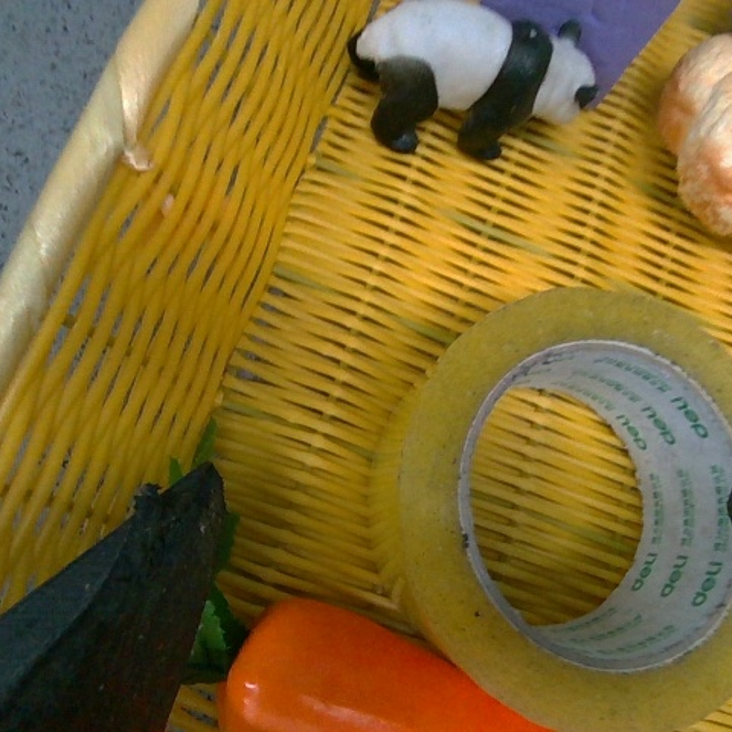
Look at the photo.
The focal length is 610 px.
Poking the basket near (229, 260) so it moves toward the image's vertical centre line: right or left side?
left

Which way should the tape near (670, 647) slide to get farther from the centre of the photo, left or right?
right

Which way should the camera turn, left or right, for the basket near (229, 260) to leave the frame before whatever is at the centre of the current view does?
right

